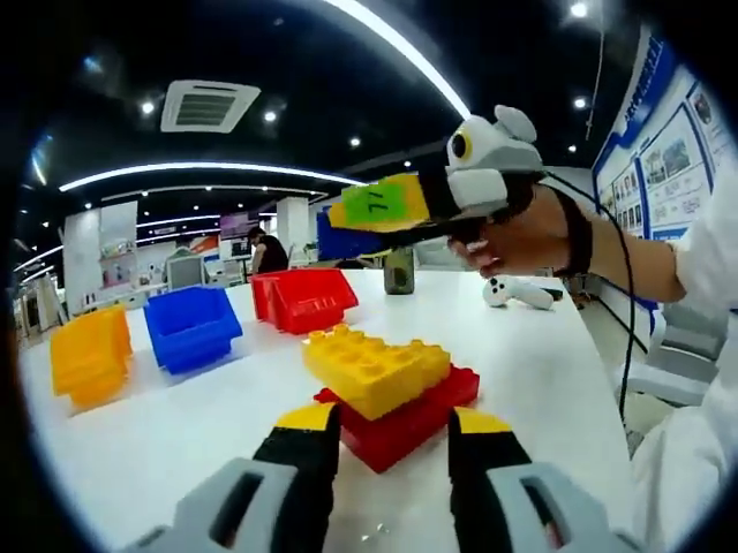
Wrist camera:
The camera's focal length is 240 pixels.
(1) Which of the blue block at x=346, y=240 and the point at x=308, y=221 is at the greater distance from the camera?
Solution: point at x=308, y=221
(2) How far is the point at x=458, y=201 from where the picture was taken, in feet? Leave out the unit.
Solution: 0.4
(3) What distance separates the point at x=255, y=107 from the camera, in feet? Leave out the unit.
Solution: 6.4
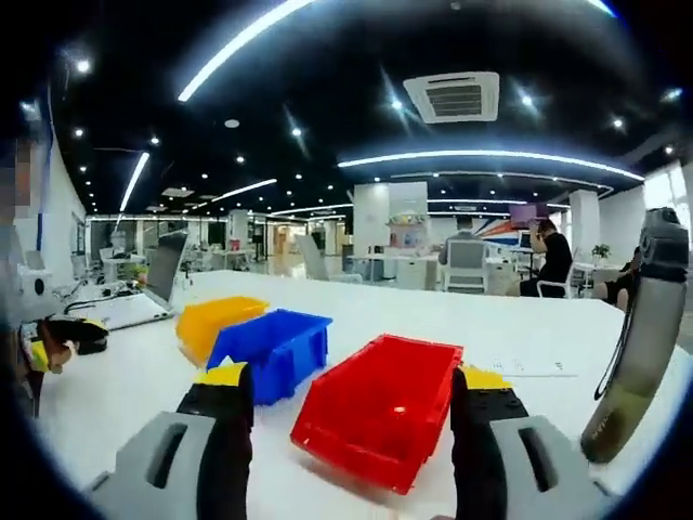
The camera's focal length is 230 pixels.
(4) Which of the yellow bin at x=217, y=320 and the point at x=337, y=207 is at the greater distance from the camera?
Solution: point at x=337, y=207
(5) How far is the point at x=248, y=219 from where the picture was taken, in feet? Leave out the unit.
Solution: 16.3
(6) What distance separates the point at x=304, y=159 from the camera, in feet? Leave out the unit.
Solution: 12.6
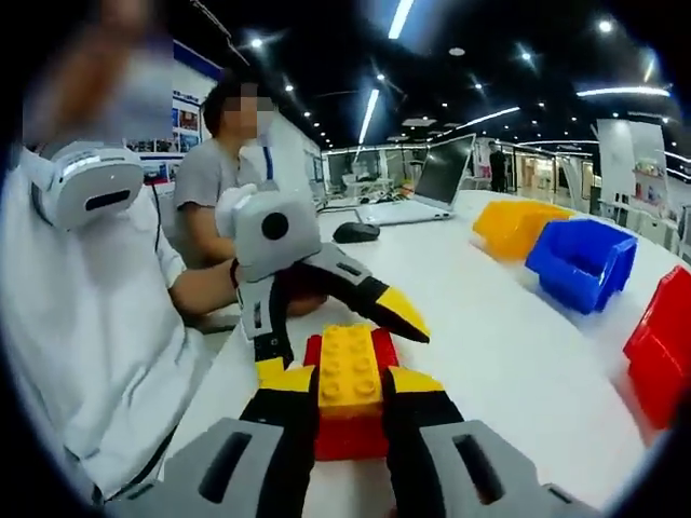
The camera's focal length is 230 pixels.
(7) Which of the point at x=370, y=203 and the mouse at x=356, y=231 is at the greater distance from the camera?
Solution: point at x=370, y=203
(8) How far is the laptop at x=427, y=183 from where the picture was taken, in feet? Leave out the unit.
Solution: 2.5
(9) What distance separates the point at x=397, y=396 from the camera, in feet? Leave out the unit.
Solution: 0.3
